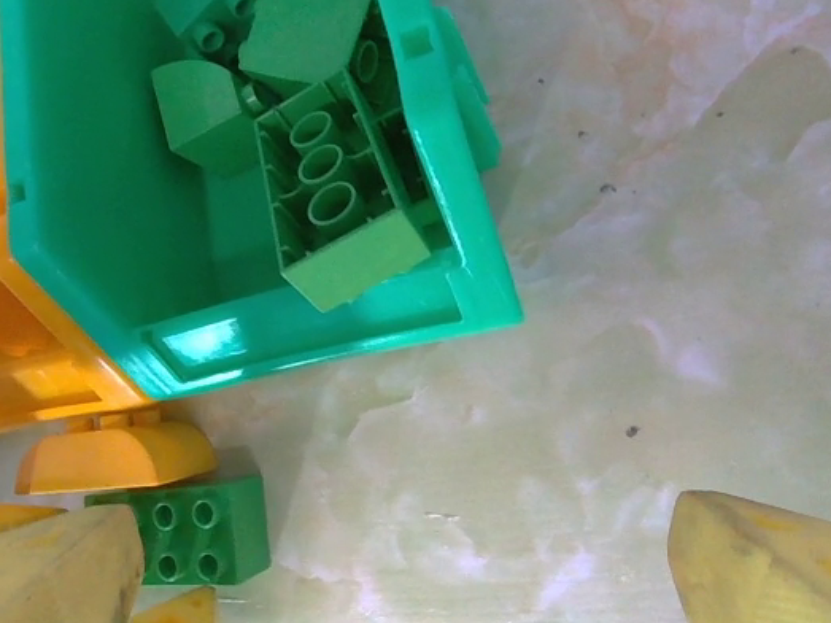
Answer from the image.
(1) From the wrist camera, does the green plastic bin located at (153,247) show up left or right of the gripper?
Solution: From what I can see, left.
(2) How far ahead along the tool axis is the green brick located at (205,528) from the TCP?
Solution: 7.8 centimetres ahead.
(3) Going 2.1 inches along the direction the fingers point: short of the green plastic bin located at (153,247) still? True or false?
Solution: True.
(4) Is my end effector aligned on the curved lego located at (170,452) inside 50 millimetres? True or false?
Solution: False.
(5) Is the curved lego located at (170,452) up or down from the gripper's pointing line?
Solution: You'd move down.
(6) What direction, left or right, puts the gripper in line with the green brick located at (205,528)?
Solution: Left, that's it.
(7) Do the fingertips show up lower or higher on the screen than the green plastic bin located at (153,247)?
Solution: The fingertips are lower in the photo.
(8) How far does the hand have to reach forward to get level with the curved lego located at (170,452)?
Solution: Around 9.6 centimetres forward.
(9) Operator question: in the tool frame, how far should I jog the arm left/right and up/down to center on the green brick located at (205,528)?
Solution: Move 6.2 centimetres left and 8.2 centimetres down.
